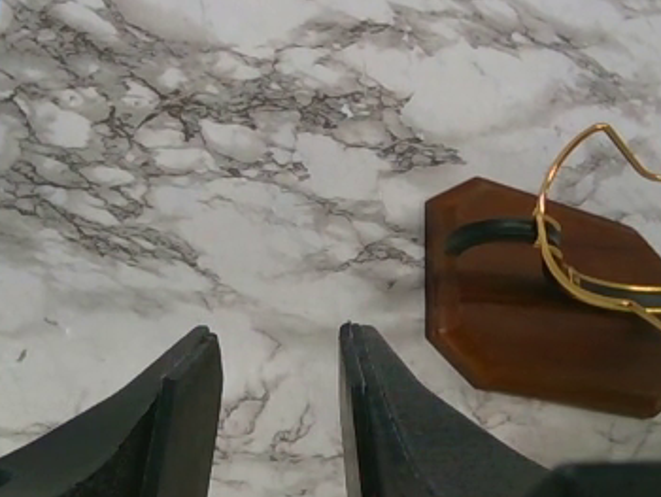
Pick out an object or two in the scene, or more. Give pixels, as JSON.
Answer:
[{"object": "wine glass rack", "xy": [544, 314]}]

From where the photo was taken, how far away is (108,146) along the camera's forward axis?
380mm

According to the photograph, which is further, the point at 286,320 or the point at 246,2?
the point at 246,2

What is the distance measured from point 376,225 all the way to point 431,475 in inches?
14.76

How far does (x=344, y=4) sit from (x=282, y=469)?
0.991ft

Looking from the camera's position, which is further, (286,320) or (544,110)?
(544,110)

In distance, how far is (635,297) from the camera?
0.484 meters

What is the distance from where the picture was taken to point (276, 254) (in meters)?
0.407

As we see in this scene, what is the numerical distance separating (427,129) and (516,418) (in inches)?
7.59

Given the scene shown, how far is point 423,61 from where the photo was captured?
0.512 m

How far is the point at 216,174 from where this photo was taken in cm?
40.5

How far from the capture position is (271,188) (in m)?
0.420

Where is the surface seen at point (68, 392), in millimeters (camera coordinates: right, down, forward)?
(-118, 65, 332)

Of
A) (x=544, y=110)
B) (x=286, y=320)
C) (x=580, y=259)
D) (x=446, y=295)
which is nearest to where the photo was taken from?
(x=286, y=320)

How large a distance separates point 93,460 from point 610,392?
0.451m

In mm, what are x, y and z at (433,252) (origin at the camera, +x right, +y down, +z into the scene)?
(62, 2, 451)

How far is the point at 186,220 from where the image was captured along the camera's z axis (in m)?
0.387

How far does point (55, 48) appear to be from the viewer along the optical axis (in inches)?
15.09
